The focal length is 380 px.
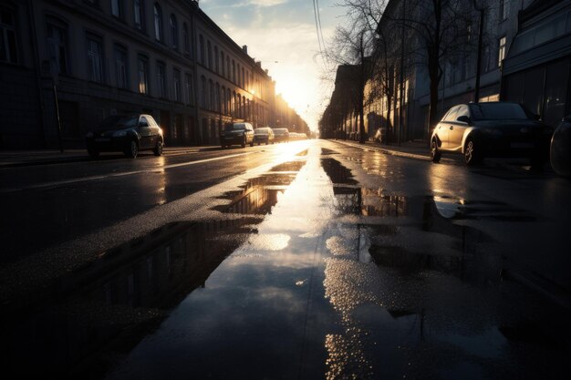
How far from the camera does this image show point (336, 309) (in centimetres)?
163

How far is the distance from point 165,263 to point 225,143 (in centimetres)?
2604

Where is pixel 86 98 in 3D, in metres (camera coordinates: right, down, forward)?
(-10.56, -4.83, 20.06)

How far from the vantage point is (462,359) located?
1.28 meters

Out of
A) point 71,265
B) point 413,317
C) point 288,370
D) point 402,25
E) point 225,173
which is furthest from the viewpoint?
point 402,25

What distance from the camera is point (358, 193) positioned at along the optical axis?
5238mm

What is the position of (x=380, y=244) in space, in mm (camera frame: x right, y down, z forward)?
(673, 386, 2672)

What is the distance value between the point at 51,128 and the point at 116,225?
1788cm

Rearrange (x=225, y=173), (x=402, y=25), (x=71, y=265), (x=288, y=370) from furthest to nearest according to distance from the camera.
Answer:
(x=402, y=25)
(x=225, y=173)
(x=71, y=265)
(x=288, y=370)

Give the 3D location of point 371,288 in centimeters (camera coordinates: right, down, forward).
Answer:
(42, 48, 186)

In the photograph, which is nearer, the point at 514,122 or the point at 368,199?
the point at 368,199

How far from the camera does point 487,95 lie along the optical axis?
1029 inches

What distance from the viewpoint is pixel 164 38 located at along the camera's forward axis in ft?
97.5

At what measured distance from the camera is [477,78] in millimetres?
16016

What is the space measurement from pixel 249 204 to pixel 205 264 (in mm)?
2155

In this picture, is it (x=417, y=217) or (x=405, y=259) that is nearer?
(x=405, y=259)

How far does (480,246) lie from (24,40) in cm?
2037

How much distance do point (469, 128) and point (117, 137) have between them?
38.1ft

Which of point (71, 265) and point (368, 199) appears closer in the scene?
point (71, 265)

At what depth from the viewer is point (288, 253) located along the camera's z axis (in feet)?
8.00

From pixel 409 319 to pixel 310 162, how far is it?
1004 cm

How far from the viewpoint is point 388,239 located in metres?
2.83

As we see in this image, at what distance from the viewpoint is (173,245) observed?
263cm
